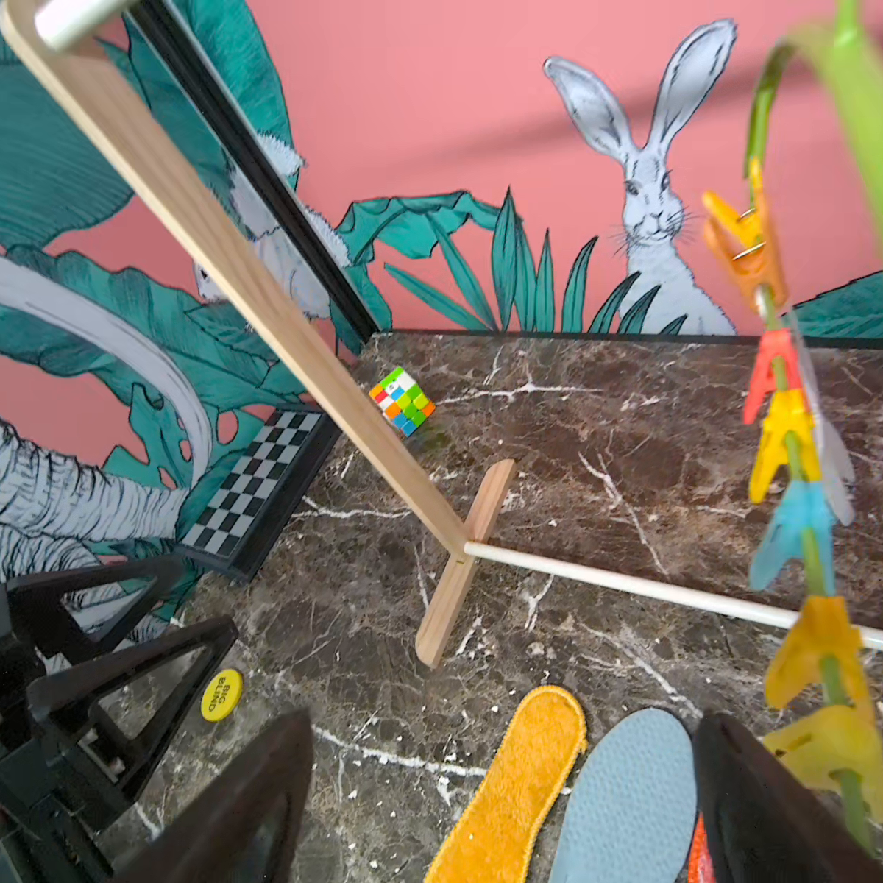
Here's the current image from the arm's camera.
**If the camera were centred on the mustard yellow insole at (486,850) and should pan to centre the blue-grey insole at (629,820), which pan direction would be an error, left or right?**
Left

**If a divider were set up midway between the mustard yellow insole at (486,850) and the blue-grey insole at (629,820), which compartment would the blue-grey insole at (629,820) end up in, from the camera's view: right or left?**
Right

